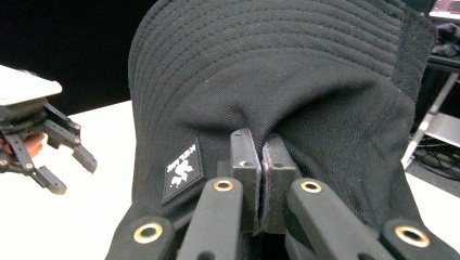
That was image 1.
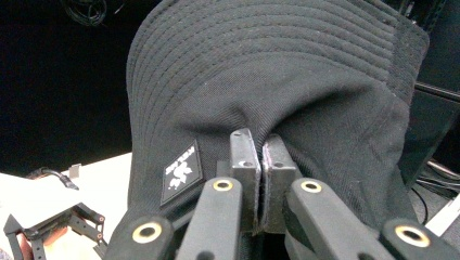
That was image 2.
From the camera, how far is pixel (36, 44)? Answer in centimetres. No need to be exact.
89

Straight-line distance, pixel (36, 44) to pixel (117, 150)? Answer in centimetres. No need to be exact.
60

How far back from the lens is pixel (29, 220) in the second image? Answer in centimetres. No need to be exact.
26

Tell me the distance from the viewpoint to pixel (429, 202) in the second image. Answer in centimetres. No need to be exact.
144

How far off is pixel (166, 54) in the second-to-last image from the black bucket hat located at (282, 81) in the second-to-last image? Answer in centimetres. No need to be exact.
8

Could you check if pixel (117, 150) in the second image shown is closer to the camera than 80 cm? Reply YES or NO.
NO

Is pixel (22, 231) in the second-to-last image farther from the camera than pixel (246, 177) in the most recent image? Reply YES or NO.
YES

